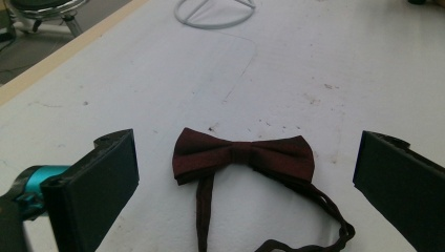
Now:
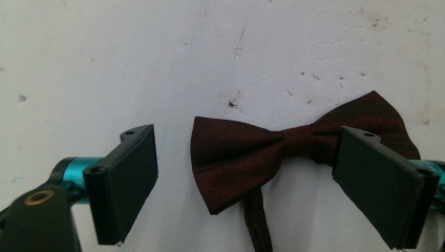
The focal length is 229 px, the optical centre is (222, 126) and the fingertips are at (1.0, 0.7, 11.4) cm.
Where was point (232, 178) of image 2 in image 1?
[194, 161]
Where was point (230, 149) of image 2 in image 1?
[198, 146]
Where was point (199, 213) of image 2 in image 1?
[170, 186]
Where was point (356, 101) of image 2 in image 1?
[287, 138]
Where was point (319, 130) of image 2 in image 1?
[256, 145]
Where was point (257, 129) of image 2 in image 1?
[219, 139]
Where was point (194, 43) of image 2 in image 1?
[199, 93]
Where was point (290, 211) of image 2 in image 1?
[229, 199]
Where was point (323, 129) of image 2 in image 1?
[259, 145]
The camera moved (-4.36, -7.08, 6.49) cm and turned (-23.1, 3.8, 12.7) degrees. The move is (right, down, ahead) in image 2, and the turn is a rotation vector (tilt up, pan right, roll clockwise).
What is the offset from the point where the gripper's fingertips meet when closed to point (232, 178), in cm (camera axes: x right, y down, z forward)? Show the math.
Same point in image 1: (194, 161)
Lens distortion: small
With the camera's turn undone = (194, 161) rotated by (23.1, -3.8, -12.7) degrees = (176, 75)
Parallax in y = 75 - 178 = -103 px
Pixels from centre = 75 - 126 = -51 px
Depth = (focal length * move down - pixels from centre * move ahead) / parallax = (229 * (-7.08) - (-51) * 6.49) / (-103) = (-1621.32 - (-330.99)) / (-103) = -1290.33 / (-103) = 12.5 cm
Right of the camera = (x - centre x) * depth / focal length = (232 - 222) * 12.5 / 229 = 0.5 cm
Down from the camera = (y - centre y) * depth / focal length = (178 - 126) * 12.5 / 229 = 2.8 cm
From the fingertips = (right, down, depth) - fingertips = (0.5, 2.8, 12.5) - (1.0, 0.7, 11.4) = (-0.5, 2.1, 1.1) cm
Would closing now pinch that exact spot? no
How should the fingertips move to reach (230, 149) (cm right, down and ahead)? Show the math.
Same point in image 1: (198, 146)
Lens distortion: small
With the camera's turn undone = (198, 146) rotated by (23.1, -3.8, -12.7) degrees = (176, 59)
Parallax in y = 59 - 149 = -90 px
Pixels from centre = 59 - 126 = -67 px
Depth = (focal length * move down - pixels from centre * move ahead) / parallax = (229 * (-7.08) - (-67) * 6.49) / (-90) = (-1621.32 - (-434.83)) / (-90) = -1186.49 / (-90) = 13.2 cm
Right of the camera = (x - centre x) * depth / focal length = (230 - 222) * 13.2 / 229 = 0.5 cm
Down from the camera = (y - centre y) * depth / focal length = (149 - 126) * 13.2 / 229 = 1.3 cm
From the fingertips = (right, down, depth) - fingertips = (0.5, 1.3, 13.2) - (1.0, 0.7, 11.4) = (-0.5, 0.6, 1.8) cm
Would closing now pinch that exact spot? maybe
